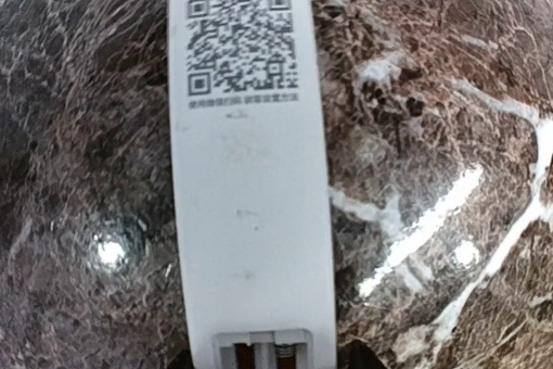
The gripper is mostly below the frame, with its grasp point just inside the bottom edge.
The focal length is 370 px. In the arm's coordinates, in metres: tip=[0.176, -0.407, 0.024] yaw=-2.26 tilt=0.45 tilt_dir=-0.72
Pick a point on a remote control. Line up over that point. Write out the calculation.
Remote control: at (247, 199)
Spot straight below the gripper: (275, 364)
Gap right in the picture ≈ -0.005 m
Gap up in the picture ≈ 0.047 m
Picture right, in the arm's axes = (cos(yaw), sin(yaw)) = (cos(-2.26), sin(-2.26)) = (-0.636, -0.772)
Picture up, in the arm's axes = (-sin(yaw), cos(yaw)) = (0.772, -0.636)
Move = gap right × picture right + gap up × picture up = -0.005 × (-0.636, -0.772) + 0.047 × (0.772, -0.636) = (0.039, -0.026) m
Target = tip + move = (0.176, -0.407) + (0.039, -0.026) = (0.215, -0.433) m
Distance to move = √(0.039² + (-0.026)²) = 0.047 m
Lined up before moving (within 0.02 m)? 0.047 ≥ 0.02, so no
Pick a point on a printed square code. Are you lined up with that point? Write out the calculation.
Printed square code: at (241, 42)
Spot straight below the gripper: (275, 364)
Gap right in the picture ≈ -0.006 m
Gap up in the picture ≈ 0.083 m
Picture right, in the arm's axes = (cos(yaw), sin(yaw)) = (cos(-2.26), sin(-2.26)) = (-0.636, -0.772)
Picture up, in the arm's axes = (-sin(yaw), cos(yaw)) = (0.772, -0.636)
Move = gap right × picture right + gap up × picture up = -0.006 × (-0.636, -0.772) + 0.083 × (0.772, -0.636) = (0.068, -0.048) m
Target = tip + move = (0.176, -0.407) + (0.068, -0.048) = (0.244, -0.455) m
Distance to move = √(0.068² + (-0.048)²) = 0.083 m
Lined up (within 0.02 m)? 0.083 ≥ 0.02, so no
